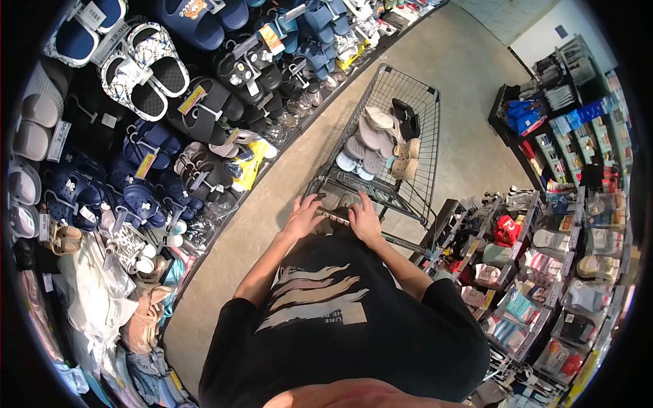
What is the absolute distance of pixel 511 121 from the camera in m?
1.384

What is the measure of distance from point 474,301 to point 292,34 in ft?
5.120

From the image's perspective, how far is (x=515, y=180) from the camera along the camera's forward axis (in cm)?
169.7

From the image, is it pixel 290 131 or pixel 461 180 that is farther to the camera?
pixel 461 180

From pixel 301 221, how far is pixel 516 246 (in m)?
0.993

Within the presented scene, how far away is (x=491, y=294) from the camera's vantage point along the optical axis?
655 millimetres

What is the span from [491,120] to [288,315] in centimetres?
263.5

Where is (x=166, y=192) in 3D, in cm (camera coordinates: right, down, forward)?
(-93.3, -3.0, 93.7)

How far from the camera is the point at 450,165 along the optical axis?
1.735m

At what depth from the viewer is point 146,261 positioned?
0.684m

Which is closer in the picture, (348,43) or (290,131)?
(348,43)

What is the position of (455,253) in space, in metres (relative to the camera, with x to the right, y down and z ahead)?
(0.934, 0.403, 1.286)

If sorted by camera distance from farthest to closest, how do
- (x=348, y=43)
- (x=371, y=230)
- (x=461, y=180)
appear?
(x=461, y=180) → (x=348, y=43) → (x=371, y=230)

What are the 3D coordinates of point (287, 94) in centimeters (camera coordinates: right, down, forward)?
(-23.9, -60.3, 109.3)

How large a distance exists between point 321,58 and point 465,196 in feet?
5.544

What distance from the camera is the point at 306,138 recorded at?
161.4cm

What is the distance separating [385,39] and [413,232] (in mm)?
1928

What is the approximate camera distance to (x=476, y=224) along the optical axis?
1202 mm

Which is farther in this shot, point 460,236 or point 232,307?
point 460,236

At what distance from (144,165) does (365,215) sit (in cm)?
74.3

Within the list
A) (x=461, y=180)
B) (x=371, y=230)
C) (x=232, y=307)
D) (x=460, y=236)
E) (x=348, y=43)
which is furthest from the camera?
(x=461, y=180)

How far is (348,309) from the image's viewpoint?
27.9 centimetres

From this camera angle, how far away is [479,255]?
1.044m
